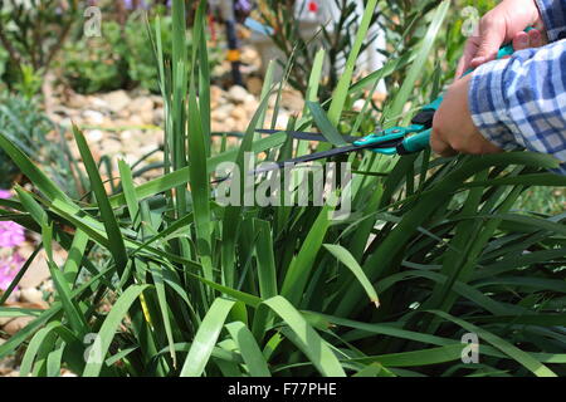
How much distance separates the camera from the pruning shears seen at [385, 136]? 161.0cm
